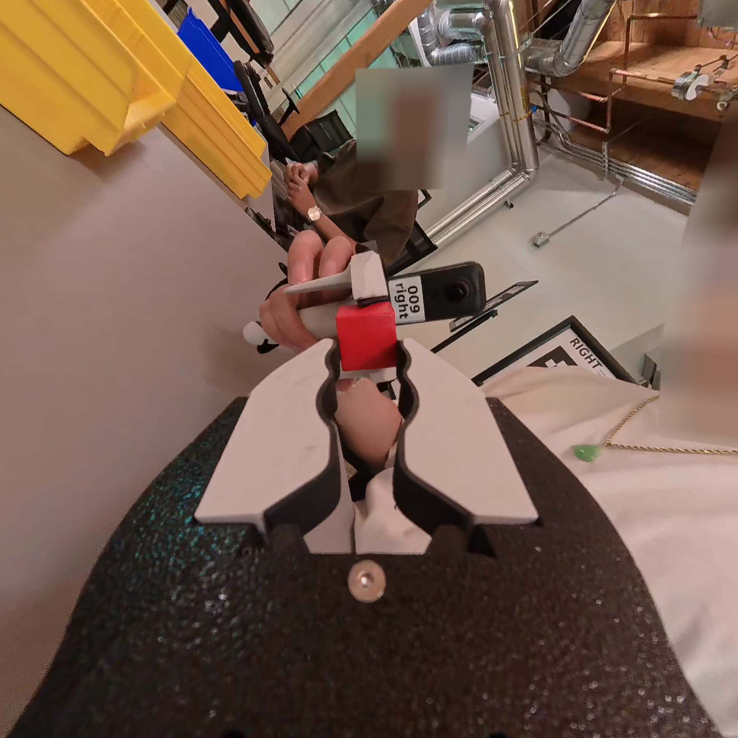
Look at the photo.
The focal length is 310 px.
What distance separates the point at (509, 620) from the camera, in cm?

4.5 cm.

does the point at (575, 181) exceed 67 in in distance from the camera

Yes.

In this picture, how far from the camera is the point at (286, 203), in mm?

1127 mm.

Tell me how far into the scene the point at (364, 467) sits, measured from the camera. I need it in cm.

47.1 cm.

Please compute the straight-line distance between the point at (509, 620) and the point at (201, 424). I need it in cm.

23.2 cm.

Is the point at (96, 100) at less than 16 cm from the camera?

No.

